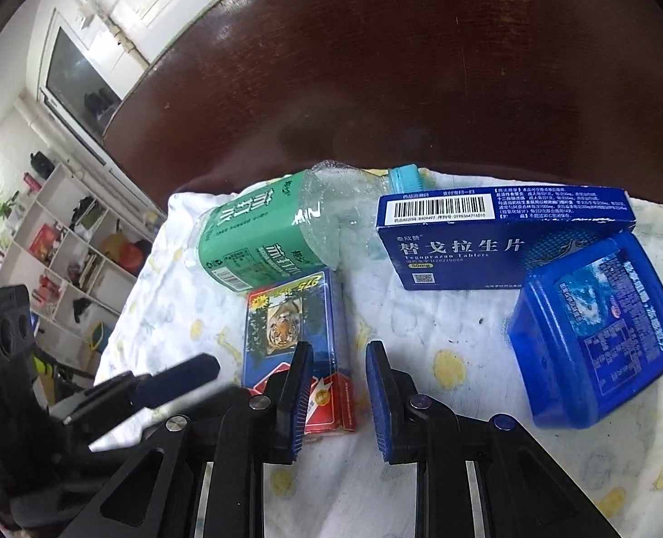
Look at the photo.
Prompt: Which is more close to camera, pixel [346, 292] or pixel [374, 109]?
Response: Pixel [374, 109].

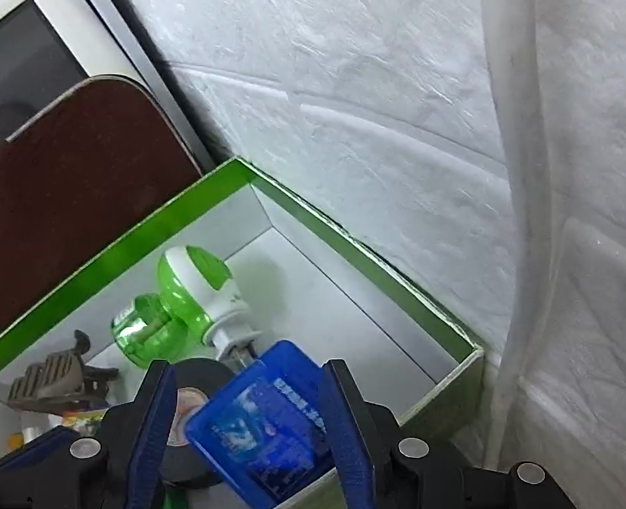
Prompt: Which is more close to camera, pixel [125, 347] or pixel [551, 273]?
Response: Pixel [551, 273].

